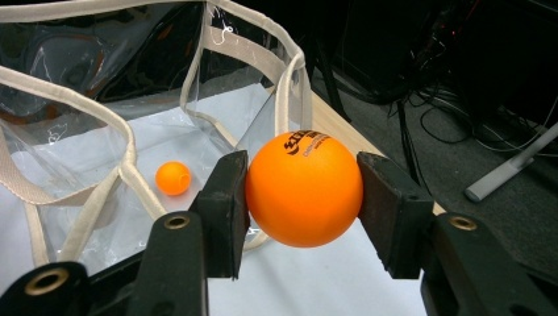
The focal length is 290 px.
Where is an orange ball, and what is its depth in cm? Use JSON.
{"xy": [173, 178], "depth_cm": 32.8}
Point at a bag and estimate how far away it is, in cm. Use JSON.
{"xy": [146, 83], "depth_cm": 32.7}
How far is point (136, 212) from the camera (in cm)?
32.9
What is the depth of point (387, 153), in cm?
137.8
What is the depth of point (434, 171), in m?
1.319
